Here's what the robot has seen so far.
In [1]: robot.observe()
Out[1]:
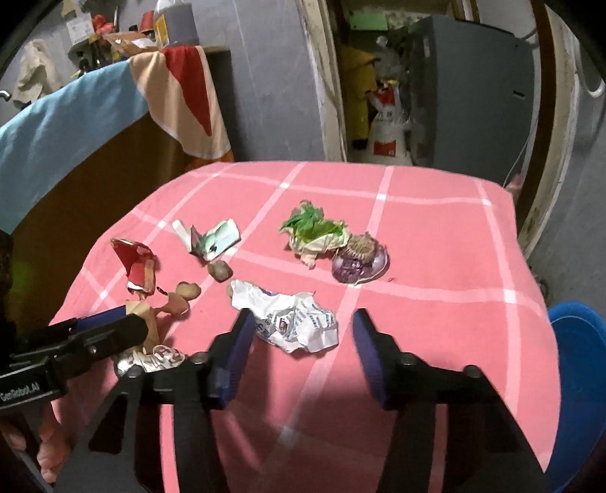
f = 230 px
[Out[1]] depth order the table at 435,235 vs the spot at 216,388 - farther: The table at 435,235
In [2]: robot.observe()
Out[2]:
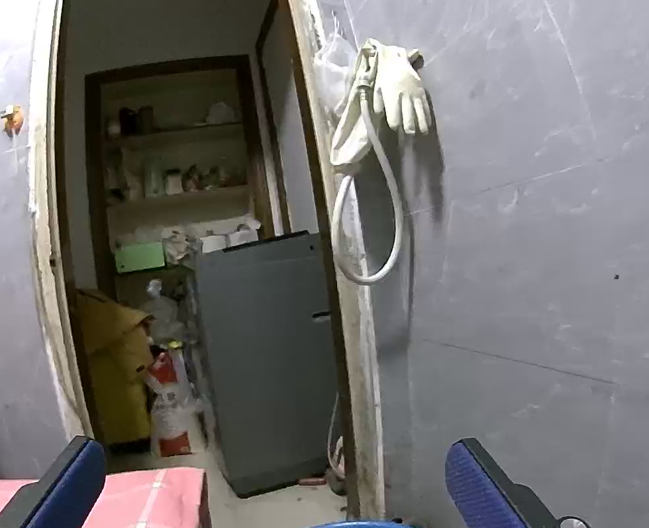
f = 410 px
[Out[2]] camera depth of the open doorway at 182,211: 2105 mm
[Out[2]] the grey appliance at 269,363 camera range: 1273 mm
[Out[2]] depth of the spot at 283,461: 1274 mm
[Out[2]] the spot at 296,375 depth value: 1305 mm
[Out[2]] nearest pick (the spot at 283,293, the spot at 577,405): The spot at 577,405
